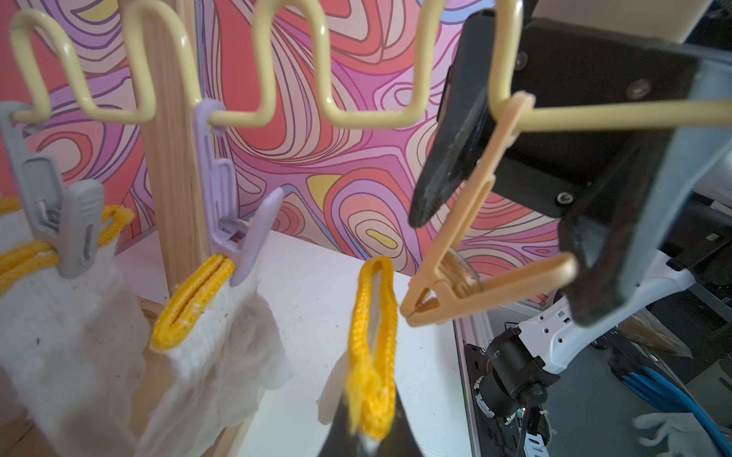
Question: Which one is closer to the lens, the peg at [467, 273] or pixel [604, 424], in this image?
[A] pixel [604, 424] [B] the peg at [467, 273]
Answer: [B]

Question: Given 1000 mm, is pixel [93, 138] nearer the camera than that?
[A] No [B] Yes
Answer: [B]

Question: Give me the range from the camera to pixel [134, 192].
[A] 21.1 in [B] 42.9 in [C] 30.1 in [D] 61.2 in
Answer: [A]

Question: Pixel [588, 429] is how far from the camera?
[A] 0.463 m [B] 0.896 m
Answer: [A]

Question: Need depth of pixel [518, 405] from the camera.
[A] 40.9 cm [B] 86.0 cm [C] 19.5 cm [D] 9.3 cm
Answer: [A]

